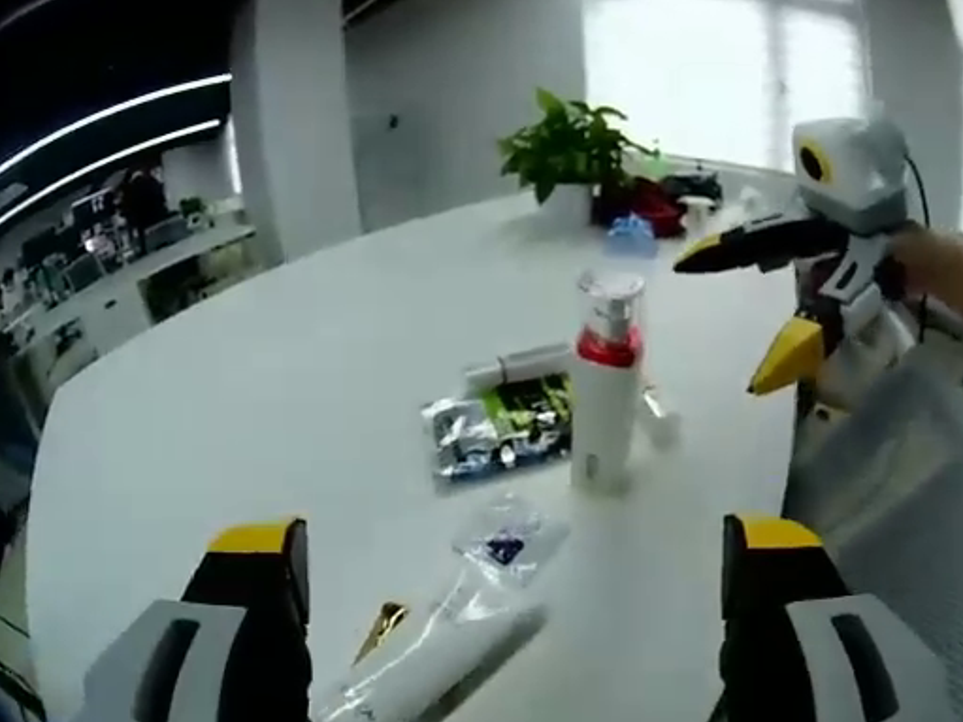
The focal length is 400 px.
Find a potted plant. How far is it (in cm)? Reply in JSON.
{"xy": [573, 149], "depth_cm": 83.5}
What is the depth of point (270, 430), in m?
0.375
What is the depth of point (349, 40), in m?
2.561
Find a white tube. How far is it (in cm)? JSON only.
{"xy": [432, 651], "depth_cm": 16.8}
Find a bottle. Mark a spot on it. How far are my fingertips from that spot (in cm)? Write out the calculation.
Where the fingertips would meet: at (494, 506), depth ≈ 12.4 cm
Bottle: at (607, 359), depth ≈ 23.3 cm
Ahead = object depth − fingertip depth = 23.3 − 12.4 = 10.9 cm
Right of the fingertips ≈ 6.5 cm
Down from the fingertips ≈ -4.6 cm
Distance = √(ahead² + right² + down²) = √(10.9² + 6.5² + (-4.6)²) = 13.5 cm
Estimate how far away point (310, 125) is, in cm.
215.6
